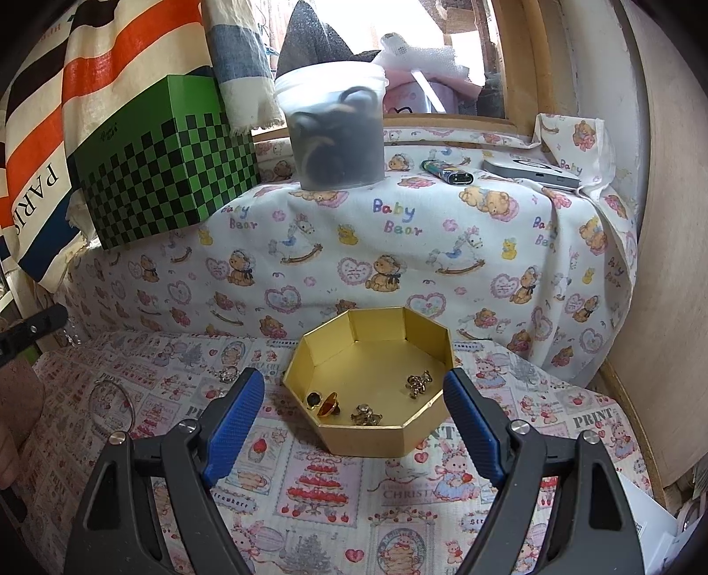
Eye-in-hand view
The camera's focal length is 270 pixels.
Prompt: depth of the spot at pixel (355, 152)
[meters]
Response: 0.190 metres

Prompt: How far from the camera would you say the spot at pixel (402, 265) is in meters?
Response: 0.217 metres

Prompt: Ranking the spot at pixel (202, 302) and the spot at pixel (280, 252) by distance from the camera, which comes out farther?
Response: the spot at pixel (202, 302)

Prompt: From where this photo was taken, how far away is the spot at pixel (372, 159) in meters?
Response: 0.199 metres

